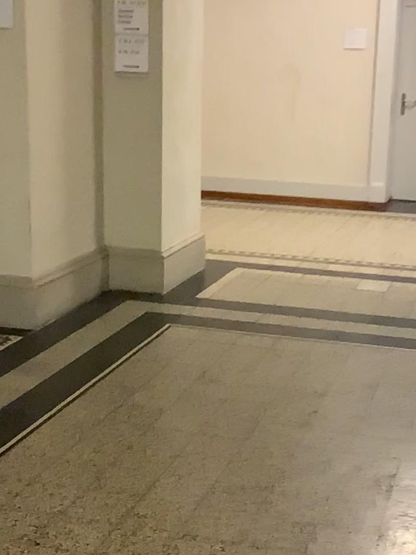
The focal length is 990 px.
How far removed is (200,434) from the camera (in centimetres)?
386

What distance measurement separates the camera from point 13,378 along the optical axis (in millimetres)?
4428

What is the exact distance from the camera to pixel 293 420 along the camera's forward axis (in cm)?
401

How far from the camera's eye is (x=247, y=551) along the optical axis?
2.98 m

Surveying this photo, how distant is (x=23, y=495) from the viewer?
333cm

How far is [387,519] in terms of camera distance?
3191mm
